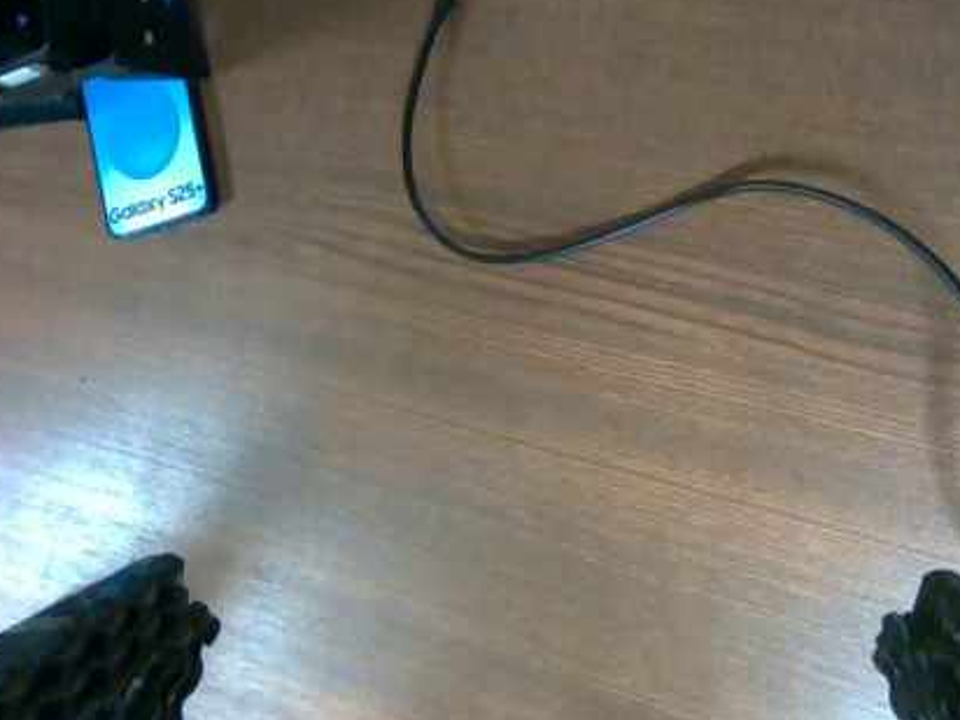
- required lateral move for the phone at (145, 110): left
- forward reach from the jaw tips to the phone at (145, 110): 34.8 centimetres
